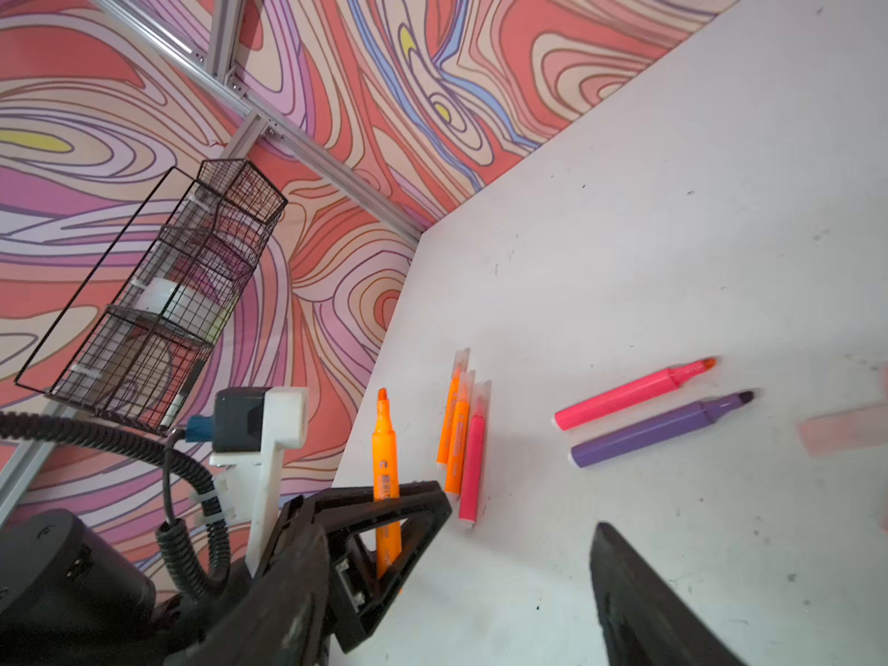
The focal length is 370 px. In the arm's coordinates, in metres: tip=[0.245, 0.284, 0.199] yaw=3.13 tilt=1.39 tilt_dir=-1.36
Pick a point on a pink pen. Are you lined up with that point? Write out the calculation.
Pink pen: pixel (660, 382)
Going straight down, the gripper lands at: (744, 639)
Offset right in the image ≈ 0.022 m (measured parallel to the ground, though from here the point appears left of the landing spot)
Offset up in the image ≈ 0.127 m
Image right, in the arm's axes = (cos(yaw), sin(yaw)) = (cos(3.13), sin(3.13)) = (-1.000, 0.012)
Image up, in the arm's axes = (-sin(yaw), cos(yaw)) = (-0.012, -1.000)
Move = offset right × image right + offset up × image up = 0.022 × (-1.000, 0.012) + 0.127 × (-0.012, -1.000) = (-0.024, -0.127) m
New position = tip + move = (0.245, 0.284) + (-0.024, -0.127) = (0.221, 0.157) m
Distance to move = √((-0.024)² + (-0.127)²) = 0.129 m
Lined up (within 0.02 m)? 0.129 ≥ 0.02, so no
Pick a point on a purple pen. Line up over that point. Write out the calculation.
Purple pen: pixel (697, 414)
Going straight down, the gripper lands at: (744, 639)
Offset right in the image ≈ 0.033 m (measured parallel to the ground, though from here the point appears left of the landing spot)
Offset up in the image ≈ 0.096 m
Image right, in the arm's axes = (cos(yaw), sin(yaw)) = (cos(3.13), sin(3.13)) = (-1.000, 0.012)
Image up, in the arm's axes = (-sin(yaw), cos(yaw)) = (-0.012, -1.000)
Move = offset right × image right + offset up × image up = 0.033 × (-1.000, 0.012) + 0.096 × (-0.012, -1.000) = (-0.034, -0.096) m
New position = tip + move = (0.245, 0.284) + (-0.034, -0.096) = (0.211, 0.188) m
Distance to move = √((-0.034)² + (-0.096)²) = 0.102 m
Lined up already (within 0.02 m)? 0.102 ≥ 0.02, so no
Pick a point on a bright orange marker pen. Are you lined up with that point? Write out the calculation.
Bright orange marker pen: pixel (453, 477)
Going straight down, the gripper lands at: (744, 639)
Offset right in the image ≈ -0.191 m
Offset up in the image ≈ 0.145 m
Image right, in the arm's axes = (cos(yaw), sin(yaw)) = (cos(3.13), sin(3.13)) = (-1.000, 0.012)
Image up, in the arm's axes = (-sin(yaw), cos(yaw)) = (-0.012, -1.000)
Move = offset right × image right + offset up × image up = -0.191 × (-1.000, 0.012) + 0.145 × (-0.012, -1.000) = (0.189, -0.147) m
New position = tip + move = (0.245, 0.284) + (0.189, -0.147) = (0.434, 0.137) m
Distance to move = √(0.189² + (-0.147)²) = 0.239 m
Lined up (within 0.02 m)? 0.239 ≥ 0.02, so no
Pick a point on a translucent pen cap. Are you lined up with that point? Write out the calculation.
Translucent pen cap: pixel (479, 396)
Going straight down, the gripper lands at: (744, 639)
Offset right in the image ≈ -0.152 m
Offset up in the image ≈ 0.219 m
Image right, in the arm's axes = (cos(yaw), sin(yaw)) = (cos(3.13), sin(3.13)) = (-1.000, 0.012)
Image up, in the arm's axes = (-sin(yaw), cos(yaw)) = (-0.012, -1.000)
Move = offset right × image right + offset up × image up = -0.152 × (-1.000, 0.012) + 0.219 × (-0.012, -1.000) = (0.149, -0.221) m
New position = tip + move = (0.245, 0.284) + (0.149, -0.221) = (0.394, 0.063) m
Distance to move = √(0.149² + (-0.221)²) = 0.267 m
Lined up (within 0.02 m)? 0.267 ≥ 0.02, so no
